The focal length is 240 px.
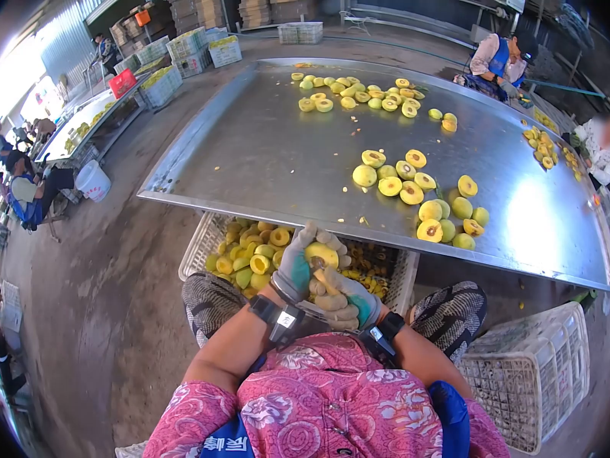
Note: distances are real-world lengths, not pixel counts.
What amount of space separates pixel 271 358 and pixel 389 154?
636 millimetres

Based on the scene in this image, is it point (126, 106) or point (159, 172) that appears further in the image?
point (126, 106)

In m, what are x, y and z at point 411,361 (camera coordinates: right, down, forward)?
(0.171, 0.213, 0.305)

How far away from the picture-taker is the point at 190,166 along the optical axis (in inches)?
28.96

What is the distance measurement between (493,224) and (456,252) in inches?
9.43

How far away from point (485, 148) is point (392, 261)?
2.051ft

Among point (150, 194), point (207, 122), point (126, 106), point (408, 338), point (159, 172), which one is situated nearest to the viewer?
point (408, 338)

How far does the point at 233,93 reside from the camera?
94.4 centimetres

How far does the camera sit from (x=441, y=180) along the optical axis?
0.607 meters

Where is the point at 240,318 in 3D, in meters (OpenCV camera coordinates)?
(-0.107, 0.148, 0.359)

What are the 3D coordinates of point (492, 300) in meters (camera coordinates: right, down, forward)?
(0.832, 0.310, 0.751)

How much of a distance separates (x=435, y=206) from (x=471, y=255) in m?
0.153

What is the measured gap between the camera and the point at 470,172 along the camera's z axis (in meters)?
0.625

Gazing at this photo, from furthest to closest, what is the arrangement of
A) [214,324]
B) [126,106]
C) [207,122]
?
[126,106]
[207,122]
[214,324]

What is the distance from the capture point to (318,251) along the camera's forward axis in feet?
1.278

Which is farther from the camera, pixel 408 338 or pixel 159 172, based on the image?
pixel 159 172

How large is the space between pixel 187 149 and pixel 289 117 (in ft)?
1.327

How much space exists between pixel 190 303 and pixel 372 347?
0.401 meters

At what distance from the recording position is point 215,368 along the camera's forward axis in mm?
301

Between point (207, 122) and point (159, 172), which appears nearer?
point (159, 172)

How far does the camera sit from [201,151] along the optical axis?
2.516 feet

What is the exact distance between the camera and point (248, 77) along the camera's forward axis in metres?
1.033

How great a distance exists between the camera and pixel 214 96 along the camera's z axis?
3.058 ft
